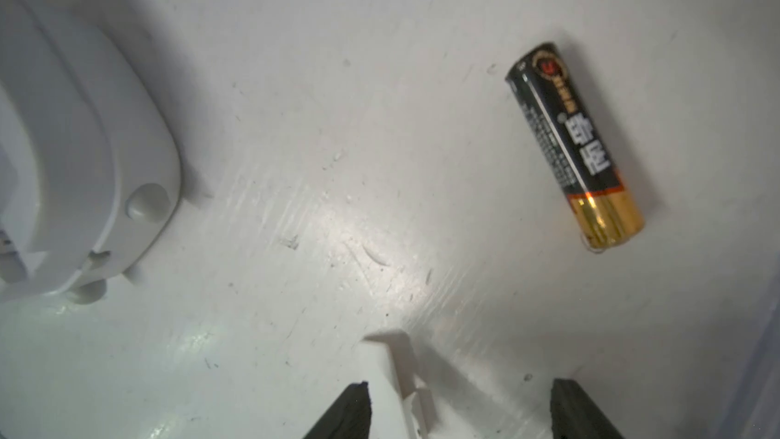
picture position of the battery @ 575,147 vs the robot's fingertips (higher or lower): higher
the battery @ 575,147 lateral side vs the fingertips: right
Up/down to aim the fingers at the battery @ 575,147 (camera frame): up
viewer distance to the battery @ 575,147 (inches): 3
